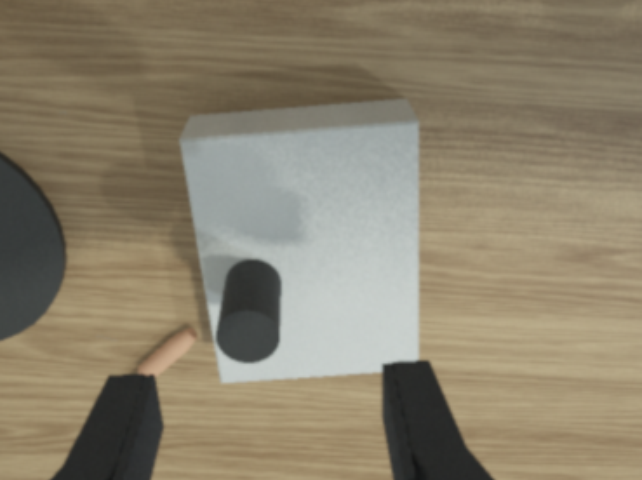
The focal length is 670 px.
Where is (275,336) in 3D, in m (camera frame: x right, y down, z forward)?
(-0.013, 0.028, 0.194)

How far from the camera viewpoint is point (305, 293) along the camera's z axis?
0.223 m

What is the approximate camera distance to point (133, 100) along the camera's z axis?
0.215m

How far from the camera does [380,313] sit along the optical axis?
0.228 metres

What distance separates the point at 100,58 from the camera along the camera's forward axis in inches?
8.21

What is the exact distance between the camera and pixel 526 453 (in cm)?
29.5

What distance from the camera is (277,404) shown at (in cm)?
27.7

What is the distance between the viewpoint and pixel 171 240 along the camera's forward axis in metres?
0.240

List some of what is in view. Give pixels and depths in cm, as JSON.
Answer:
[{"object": "plug", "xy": [169, 352], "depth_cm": 25.4}, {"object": "cap", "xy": [249, 312], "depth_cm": 19.0}, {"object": "box", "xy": [314, 228], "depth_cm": 21.2}]

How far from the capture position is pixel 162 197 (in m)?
0.232

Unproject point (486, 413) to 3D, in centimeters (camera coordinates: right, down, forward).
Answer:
(6.9, 7.2, 28.3)
